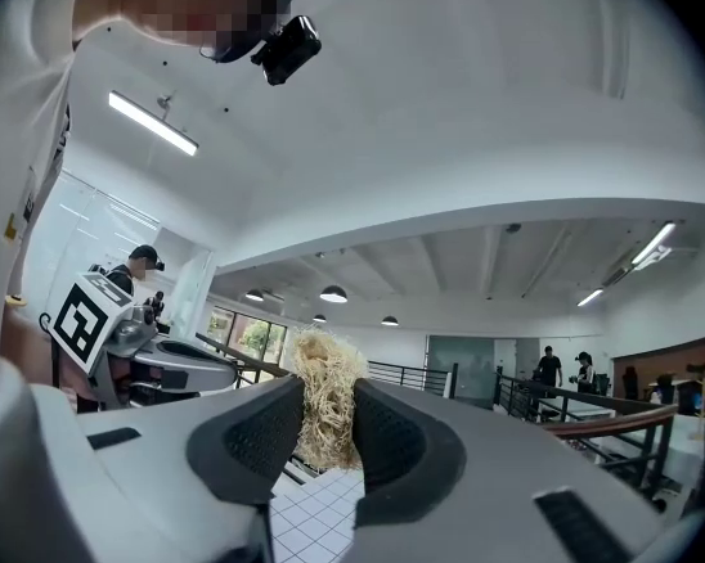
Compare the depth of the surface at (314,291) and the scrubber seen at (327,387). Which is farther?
The surface at (314,291) sits farther back.

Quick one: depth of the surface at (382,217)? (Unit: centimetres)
I'd estimate 135 centimetres.

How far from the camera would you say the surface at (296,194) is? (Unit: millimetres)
Roughly 2071 millimetres.

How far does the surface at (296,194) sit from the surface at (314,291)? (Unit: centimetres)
I get 392 centimetres.

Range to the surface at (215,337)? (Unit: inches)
Around 173 inches.

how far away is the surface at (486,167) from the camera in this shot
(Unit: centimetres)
Depth: 108 centimetres.

